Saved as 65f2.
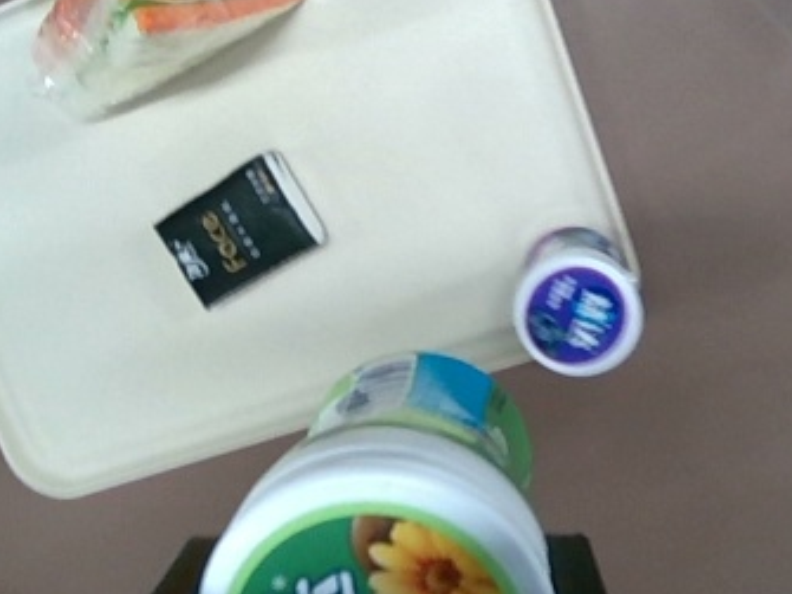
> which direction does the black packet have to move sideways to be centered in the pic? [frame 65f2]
right
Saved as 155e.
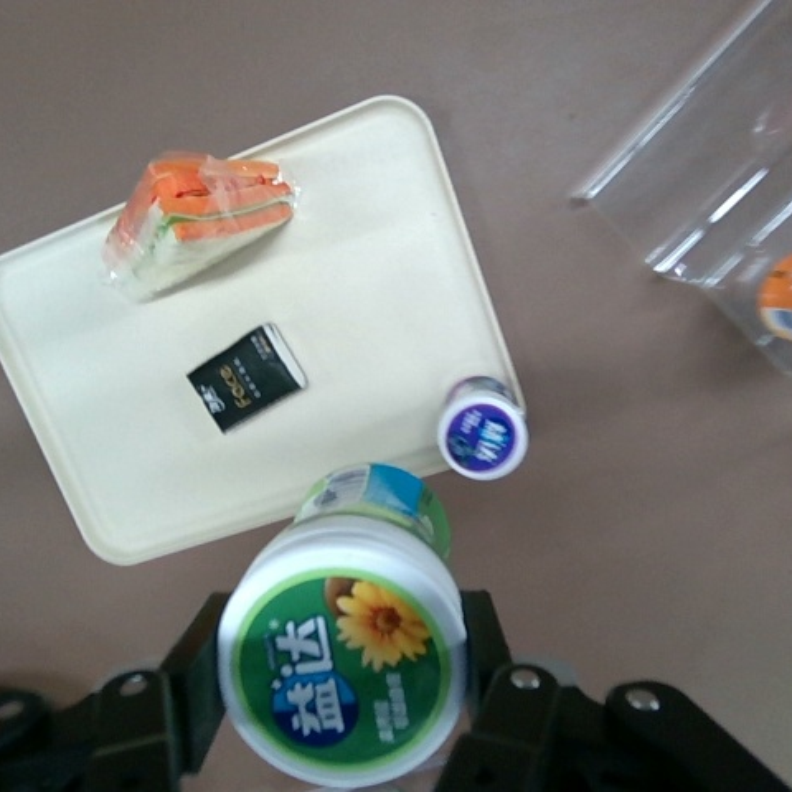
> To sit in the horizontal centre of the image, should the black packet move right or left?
right
